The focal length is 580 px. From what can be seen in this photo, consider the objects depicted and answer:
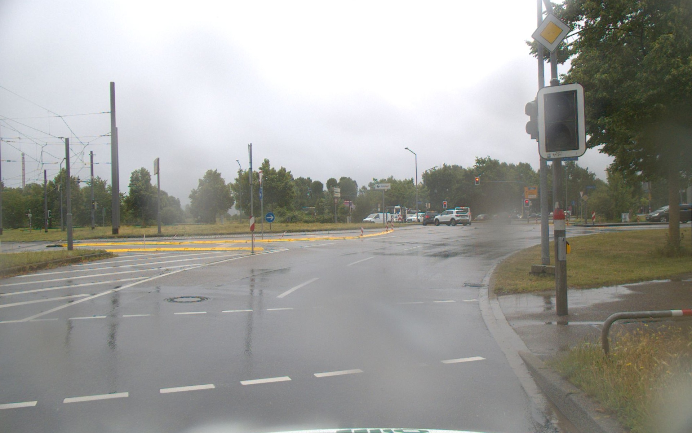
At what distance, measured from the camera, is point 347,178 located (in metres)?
45.8

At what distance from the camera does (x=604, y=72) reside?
1574 cm

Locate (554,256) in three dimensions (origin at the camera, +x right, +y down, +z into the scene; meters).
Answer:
(6.00, 1.21, 17.20)

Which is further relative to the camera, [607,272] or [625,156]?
[625,156]

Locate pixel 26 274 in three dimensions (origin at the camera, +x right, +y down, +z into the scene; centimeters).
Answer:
(-767, 138, 1374)

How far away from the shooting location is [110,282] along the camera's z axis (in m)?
12.2

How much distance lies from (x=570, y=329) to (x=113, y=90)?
32.4m

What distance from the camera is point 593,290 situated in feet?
35.9

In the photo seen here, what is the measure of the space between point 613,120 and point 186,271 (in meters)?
11.8

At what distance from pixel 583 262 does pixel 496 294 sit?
562 cm

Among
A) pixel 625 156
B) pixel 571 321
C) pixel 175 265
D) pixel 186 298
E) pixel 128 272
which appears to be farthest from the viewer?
pixel 625 156

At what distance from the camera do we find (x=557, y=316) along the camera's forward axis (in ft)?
27.3

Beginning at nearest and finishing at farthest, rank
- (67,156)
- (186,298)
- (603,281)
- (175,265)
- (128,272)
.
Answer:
(186,298)
(603,281)
(128,272)
(175,265)
(67,156)

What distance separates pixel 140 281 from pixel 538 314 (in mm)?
8156

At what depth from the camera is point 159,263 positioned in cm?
1648

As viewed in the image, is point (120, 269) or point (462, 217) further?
point (462, 217)

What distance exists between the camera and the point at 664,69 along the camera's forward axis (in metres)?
14.9

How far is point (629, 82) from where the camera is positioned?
1609 centimetres

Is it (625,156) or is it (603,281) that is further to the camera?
(625,156)

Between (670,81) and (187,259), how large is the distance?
1412 centimetres

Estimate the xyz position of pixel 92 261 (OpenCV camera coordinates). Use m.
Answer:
(-7.65, 1.37, 17.19)

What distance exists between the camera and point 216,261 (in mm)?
17610

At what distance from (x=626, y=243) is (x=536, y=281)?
1378 centimetres
